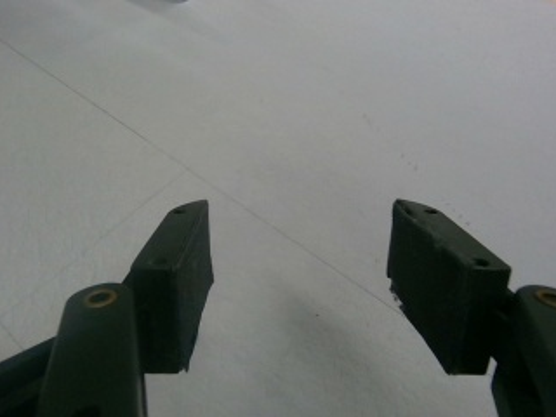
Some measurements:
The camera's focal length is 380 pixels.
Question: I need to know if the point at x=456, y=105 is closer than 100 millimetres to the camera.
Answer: No.

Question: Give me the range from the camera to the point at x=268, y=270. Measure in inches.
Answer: 5.8 inches.

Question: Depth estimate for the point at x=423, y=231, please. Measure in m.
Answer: 0.084 metres.

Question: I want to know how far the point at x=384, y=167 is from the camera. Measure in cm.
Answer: 18.4 centimetres.

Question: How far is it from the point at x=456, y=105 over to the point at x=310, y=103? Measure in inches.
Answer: 3.3 inches.

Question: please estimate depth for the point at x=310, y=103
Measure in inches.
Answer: 8.2 inches.

